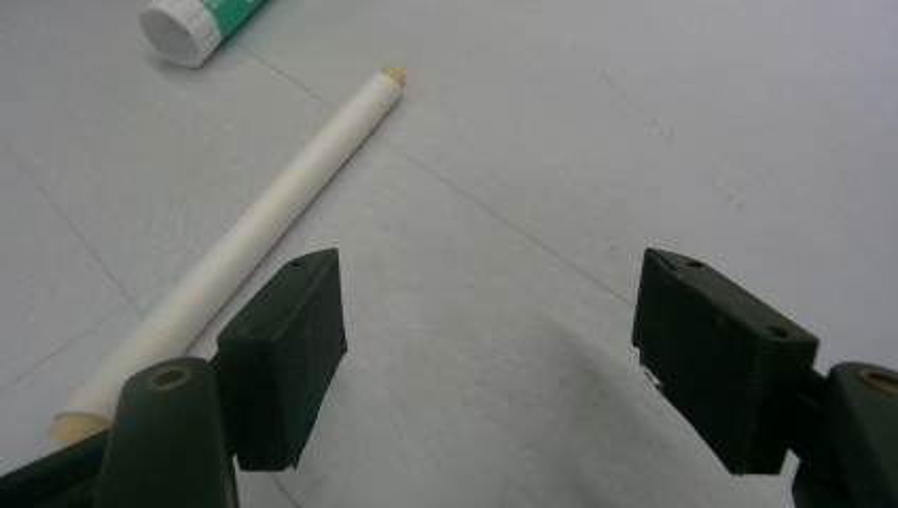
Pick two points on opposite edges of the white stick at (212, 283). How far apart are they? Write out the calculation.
Real span ≈ 14.6 cm
Edge pixels: (63, 443), (406, 77)
Apparent span = sqrt((406 - 63)^2 + (443 - 77)^2) = 502 px
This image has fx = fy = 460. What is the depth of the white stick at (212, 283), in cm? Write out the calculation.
Depth = focal length * real span / apparent span = 460 * 14.6 / 502 = 13.4 cm
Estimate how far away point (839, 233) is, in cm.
14.7
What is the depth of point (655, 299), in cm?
8.6
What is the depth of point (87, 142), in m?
0.166
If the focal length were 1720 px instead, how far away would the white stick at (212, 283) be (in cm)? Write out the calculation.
Depth = focal length * real span / apparent span = 1720 * 14.6 / 502 = 50.0 cm
